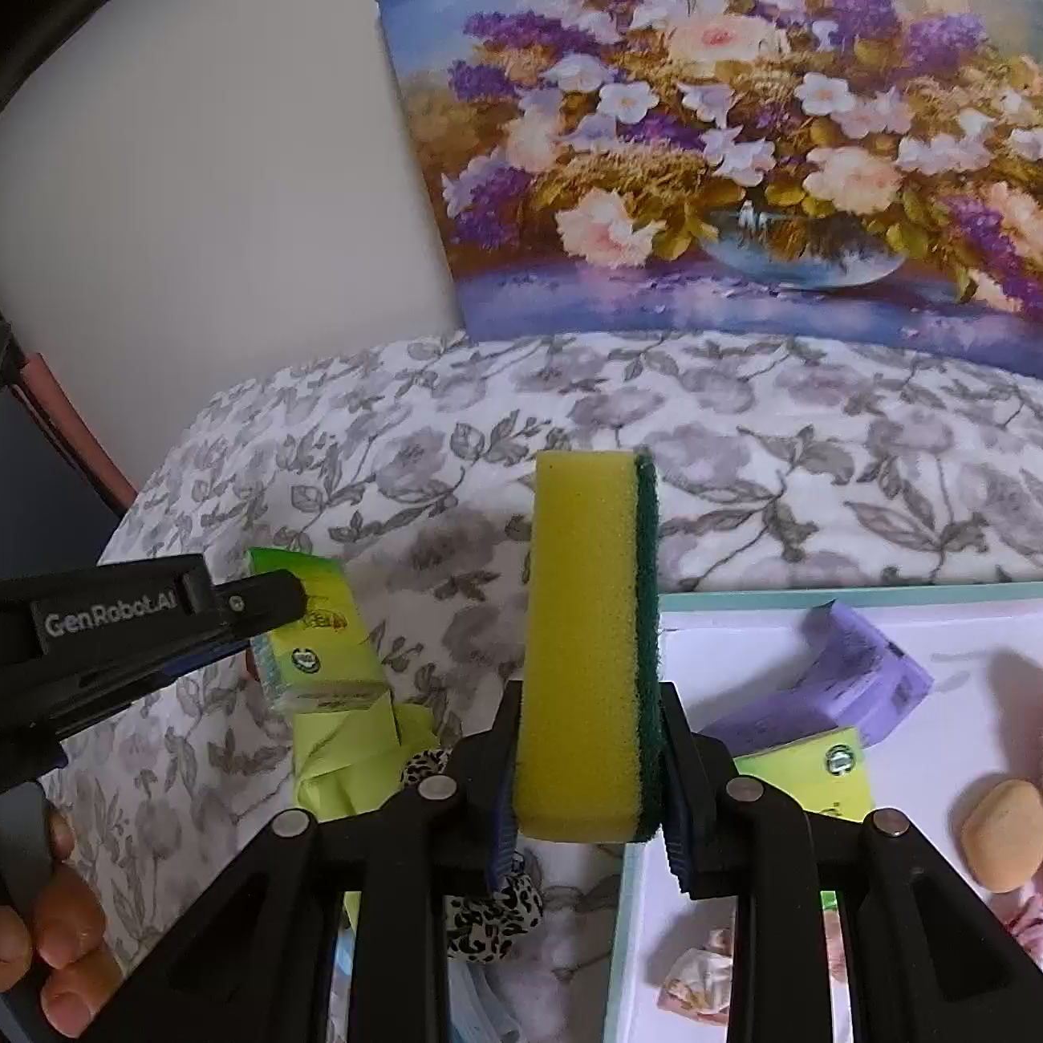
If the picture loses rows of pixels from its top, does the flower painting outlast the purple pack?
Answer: no
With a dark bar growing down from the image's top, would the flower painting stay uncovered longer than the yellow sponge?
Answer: no
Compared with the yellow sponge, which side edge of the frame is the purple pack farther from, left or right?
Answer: left
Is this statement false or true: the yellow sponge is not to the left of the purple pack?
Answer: false
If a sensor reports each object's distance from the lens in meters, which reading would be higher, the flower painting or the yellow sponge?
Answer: the flower painting
